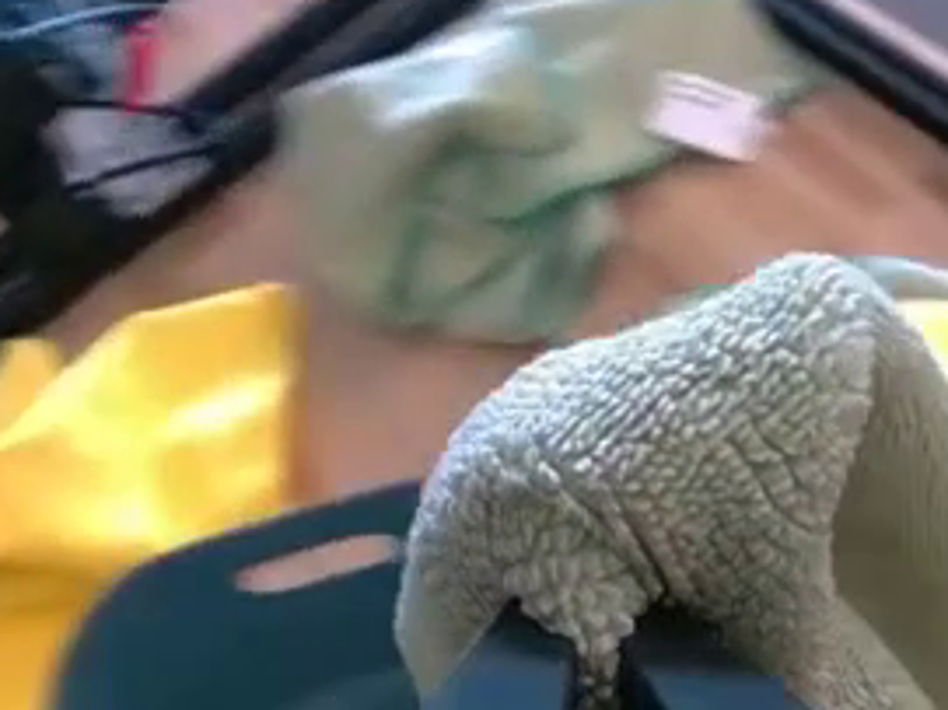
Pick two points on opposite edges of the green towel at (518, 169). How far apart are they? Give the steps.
Real span ≈ 26.2 cm
Edges: (316, 269), (777, 42)
Span in the image = √((777 - 316)² + (269 - 42)²) = 514 px
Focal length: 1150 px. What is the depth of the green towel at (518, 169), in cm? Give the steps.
Depth = focal length · real span / span in the image = 1150 · 26.2 / 514 = 58.6 cm
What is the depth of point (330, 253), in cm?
56.8
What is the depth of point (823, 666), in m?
0.108
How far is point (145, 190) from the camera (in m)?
0.659
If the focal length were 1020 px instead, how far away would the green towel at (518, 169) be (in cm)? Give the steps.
Depth = focal length · real span / span in the image = 1020 · 26.2 / 514 = 52.0 cm
